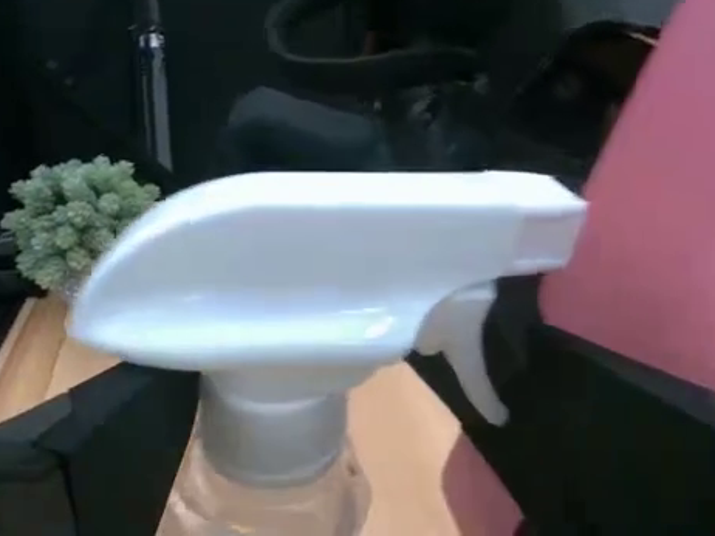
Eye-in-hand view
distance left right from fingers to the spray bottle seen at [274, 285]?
left 0.017 m
